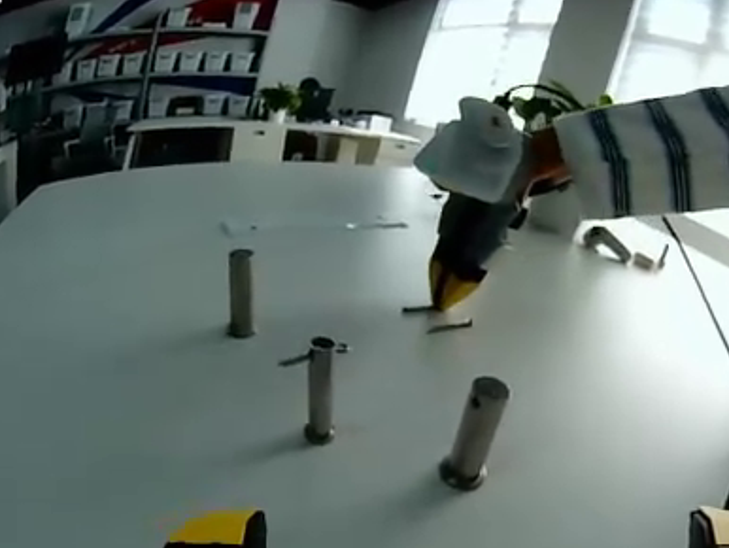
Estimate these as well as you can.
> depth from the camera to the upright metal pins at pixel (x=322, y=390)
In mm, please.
About 204 mm
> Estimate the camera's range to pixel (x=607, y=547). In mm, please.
About 150 mm
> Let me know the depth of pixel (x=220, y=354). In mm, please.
About 284 mm
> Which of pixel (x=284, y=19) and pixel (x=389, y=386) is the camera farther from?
Pixel (x=284, y=19)
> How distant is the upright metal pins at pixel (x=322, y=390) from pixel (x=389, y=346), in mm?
About 125 mm
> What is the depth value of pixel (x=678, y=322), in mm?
About 490 mm
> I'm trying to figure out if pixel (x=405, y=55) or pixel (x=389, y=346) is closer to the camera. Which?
Pixel (x=389, y=346)
